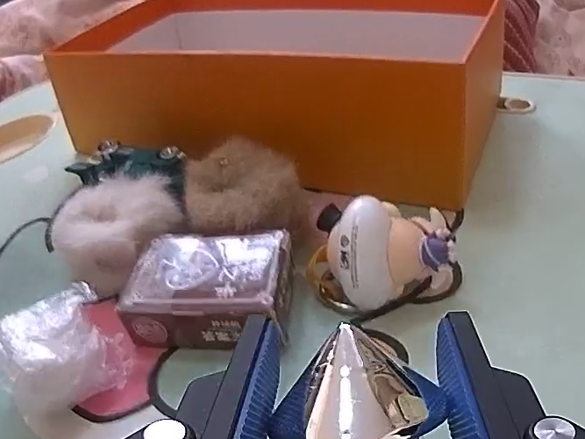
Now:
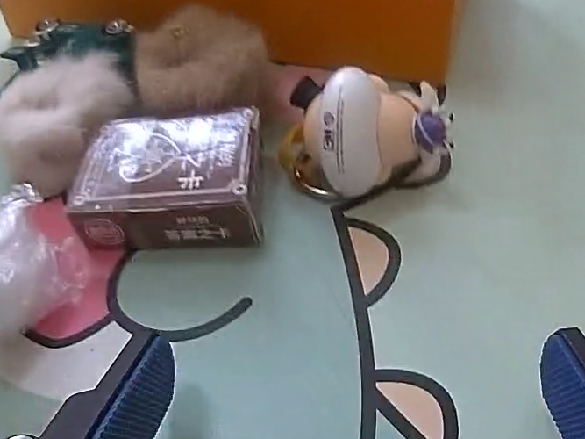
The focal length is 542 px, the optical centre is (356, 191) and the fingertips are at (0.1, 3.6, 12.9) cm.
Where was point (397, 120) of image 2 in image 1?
[407, 243]
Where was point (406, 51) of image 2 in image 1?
[424, 177]
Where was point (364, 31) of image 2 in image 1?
[387, 159]
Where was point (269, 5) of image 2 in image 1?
[307, 134]
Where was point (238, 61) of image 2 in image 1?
[272, 188]
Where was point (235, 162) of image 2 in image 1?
[264, 277]
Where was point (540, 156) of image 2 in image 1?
[548, 269]
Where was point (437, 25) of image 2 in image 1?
[451, 154]
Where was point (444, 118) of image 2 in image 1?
[447, 241]
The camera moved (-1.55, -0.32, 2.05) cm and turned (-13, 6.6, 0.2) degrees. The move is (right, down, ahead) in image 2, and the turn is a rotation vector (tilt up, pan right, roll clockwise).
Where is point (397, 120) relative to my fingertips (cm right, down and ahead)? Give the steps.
In image 1: (407, 243)
Lens distortion: small
With the camera's turn undone = (407, 243) rotated by (13, -6.6, -0.2) degrees = (344, 119)
Disparity in x = 344 - 397 = -53 px
Pixels from centre = 344 - 356 = -12 px
Depth = (focal length * move right - pixels from centre * move ahead) / disparity = (542 * (-1.55) - (-12) * 2.05) / (-53) = (-840.1 - (-24.6)) / (-53) = -815.5 / (-53) = 15.4 cm
Right of the camera = (x - centre x) * depth / focal length = (397 - 356) * 15.4 / 542 = 1.2 cm
Down from the camera = (y - centre y) * depth / focal length = (120 - 191) * 15.4 / 542 = -2.0 cm
From the fingertips = (right, down, depth) - fingertips = (1.2, -2.0, 15.4) - (0.1, 3.6, 12.9) = (1.1, -5.6, 2.5) cm
Is that point where the fingertips would close? no
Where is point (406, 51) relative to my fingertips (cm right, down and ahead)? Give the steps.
In image 1: (424, 177)
Lens distortion: small
With the camera's turn undone = (424, 177) rotated by (13, -6.6, -0.2) degrees = (362, 51)
Disparity in x = 362 - 406 = -44 px
Pixels from centre = 362 - 356 = 6 px
Depth = (focal length * move right - pixels from centre * move ahead) / disparity = (542 * (-1.55) - 6 * 2.05) / (-44) = (-840.1 - 12.3) / (-44) = -852.4 / (-44) = 19.4 cm
Right of the camera = (x - centre x) * depth / focal length = (406 - 356) * 19.4 / 542 = 1.8 cm
Down from the camera = (y - centre y) * depth / focal length = (51 - 191) * 19.4 / 542 = -5.0 cm
From the fingertips = (right, down, depth) - fingertips = (1.8, -5.0, 19.4) - (0.1, 3.6, 12.9) = (1.7, -8.6, 6.5) cm
Is that point where the fingertips would close? no
